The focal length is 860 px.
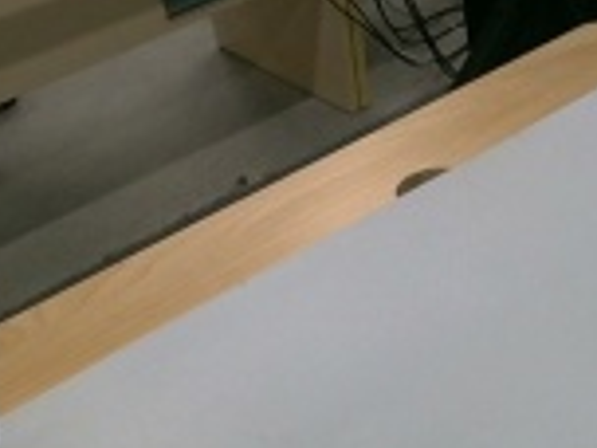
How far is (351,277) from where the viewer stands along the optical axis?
43.9 cm

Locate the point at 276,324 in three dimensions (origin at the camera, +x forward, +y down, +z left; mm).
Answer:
(418, 50, 11)

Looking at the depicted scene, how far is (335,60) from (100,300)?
4.522 feet

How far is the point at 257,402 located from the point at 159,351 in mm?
64

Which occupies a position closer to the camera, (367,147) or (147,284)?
(147,284)

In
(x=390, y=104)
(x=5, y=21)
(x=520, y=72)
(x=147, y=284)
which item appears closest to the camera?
(x=147, y=284)

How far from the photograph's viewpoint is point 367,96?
182.9 cm

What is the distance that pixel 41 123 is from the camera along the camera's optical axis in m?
2.012

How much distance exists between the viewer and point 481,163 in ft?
1.653

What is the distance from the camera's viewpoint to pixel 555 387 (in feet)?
1.188

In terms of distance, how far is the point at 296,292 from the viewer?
434mm

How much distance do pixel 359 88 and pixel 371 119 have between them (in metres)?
0.070

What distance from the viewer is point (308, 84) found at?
193.7cm

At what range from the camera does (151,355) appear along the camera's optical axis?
41.2 cm

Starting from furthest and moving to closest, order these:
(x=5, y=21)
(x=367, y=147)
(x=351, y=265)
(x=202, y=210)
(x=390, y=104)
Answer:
(x=390, y=104)
(x=202, y=210)
(x=5, y=21)
(x=367, y=147)
(x=351, y=265)

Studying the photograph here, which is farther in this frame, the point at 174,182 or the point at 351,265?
the point at 174,182

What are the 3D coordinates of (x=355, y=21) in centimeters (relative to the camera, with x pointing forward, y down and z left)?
(171.4, -39.6, -11.1)

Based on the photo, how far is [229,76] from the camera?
206.0cm

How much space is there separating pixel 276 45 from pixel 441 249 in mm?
1575

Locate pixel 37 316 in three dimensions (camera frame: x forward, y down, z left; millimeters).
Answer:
(482, 53, 150)

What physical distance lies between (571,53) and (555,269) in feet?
0.891

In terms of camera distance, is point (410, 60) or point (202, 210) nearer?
point (202, 210)

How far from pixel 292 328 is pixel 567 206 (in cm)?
16.4
